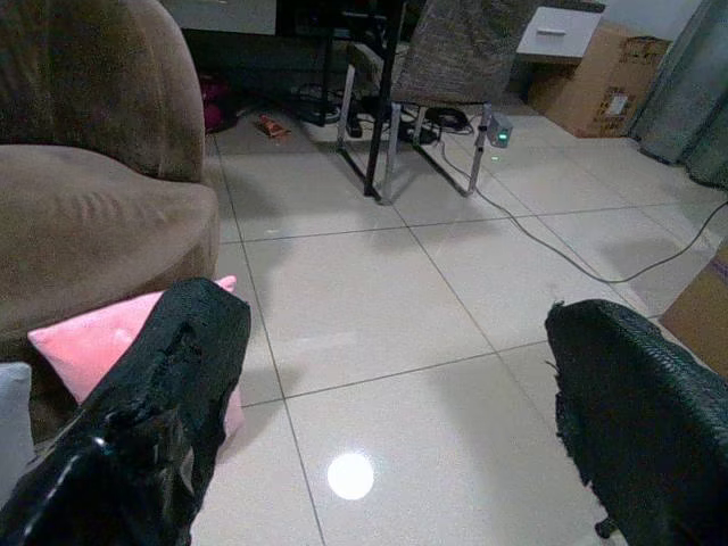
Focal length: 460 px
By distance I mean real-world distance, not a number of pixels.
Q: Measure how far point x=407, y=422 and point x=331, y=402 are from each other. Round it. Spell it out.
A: six inches
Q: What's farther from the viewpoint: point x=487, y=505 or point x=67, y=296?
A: point x=487, y=505
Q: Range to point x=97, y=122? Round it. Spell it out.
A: thirty-five inches
